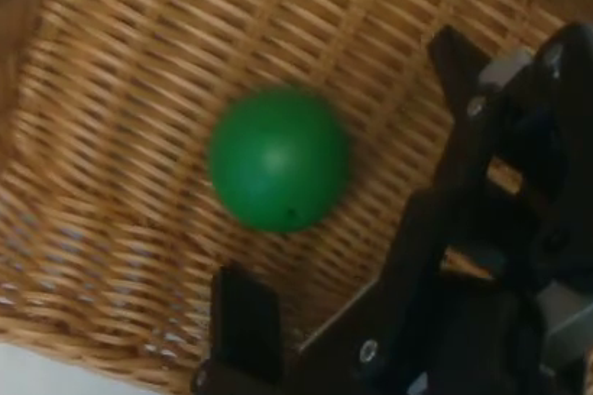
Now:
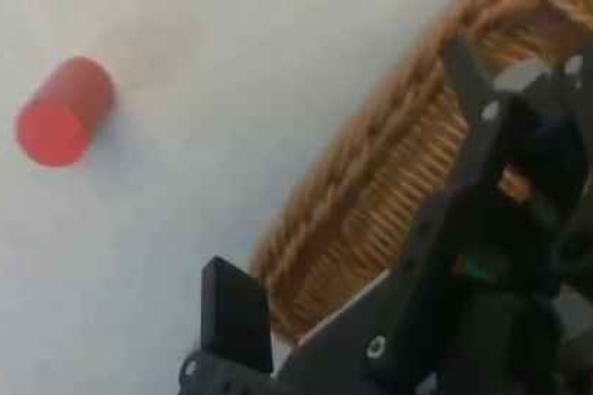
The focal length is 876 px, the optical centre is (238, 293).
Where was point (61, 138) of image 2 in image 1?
out of view
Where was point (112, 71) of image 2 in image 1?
out of view
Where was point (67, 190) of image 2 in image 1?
out of view
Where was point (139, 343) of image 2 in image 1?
out of view
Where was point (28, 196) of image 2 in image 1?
out of view
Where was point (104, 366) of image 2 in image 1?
out of view
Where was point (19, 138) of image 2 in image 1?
out of view
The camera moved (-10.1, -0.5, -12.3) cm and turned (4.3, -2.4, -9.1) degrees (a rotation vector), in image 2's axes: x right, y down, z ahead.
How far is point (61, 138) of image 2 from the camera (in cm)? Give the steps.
In image 1: out of view, so can't triangulate
Depth: about 35.5 cm
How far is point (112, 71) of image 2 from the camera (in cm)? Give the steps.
In image 1: out of view, so can't triangulate
Depth: about 39.8 cm
